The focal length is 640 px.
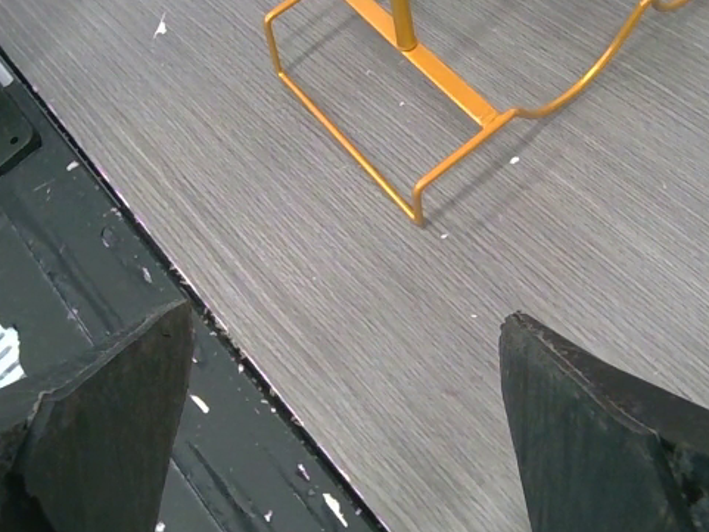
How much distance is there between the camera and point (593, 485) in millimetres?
93

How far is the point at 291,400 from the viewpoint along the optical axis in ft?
1.139

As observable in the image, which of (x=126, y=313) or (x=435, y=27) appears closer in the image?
(x=126, y=313)

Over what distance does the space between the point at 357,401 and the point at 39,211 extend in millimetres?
254

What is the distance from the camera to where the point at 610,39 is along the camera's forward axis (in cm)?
38.8

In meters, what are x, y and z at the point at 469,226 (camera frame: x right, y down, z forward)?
(0.065, -0.023, 0.362)

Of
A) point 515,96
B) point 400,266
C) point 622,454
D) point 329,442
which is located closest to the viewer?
point 622,454

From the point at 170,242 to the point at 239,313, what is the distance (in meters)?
0.069

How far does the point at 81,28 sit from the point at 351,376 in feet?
1.132

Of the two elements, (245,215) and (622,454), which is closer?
(622,454)

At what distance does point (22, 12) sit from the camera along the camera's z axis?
0.501 meters

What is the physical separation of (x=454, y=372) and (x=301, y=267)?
0.351ft

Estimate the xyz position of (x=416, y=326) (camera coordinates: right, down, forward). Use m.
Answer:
(0.034, 0.033, 0.348)

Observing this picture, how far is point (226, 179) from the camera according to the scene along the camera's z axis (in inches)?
15.98

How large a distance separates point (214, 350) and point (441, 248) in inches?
5.59

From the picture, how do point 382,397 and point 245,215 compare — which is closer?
point 382,397

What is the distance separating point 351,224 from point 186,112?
0.488 ft

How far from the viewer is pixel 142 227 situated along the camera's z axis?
40.8 cm

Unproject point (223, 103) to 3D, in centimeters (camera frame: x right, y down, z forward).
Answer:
(-8.9, -11.0, 42.7)

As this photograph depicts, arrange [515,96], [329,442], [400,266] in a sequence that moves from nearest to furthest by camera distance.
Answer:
[329,442]
[400,266]
[515,96]

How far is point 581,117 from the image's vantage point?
37.3 centimetres

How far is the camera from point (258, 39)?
442 millimetres

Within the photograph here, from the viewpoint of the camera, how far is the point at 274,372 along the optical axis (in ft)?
1.164
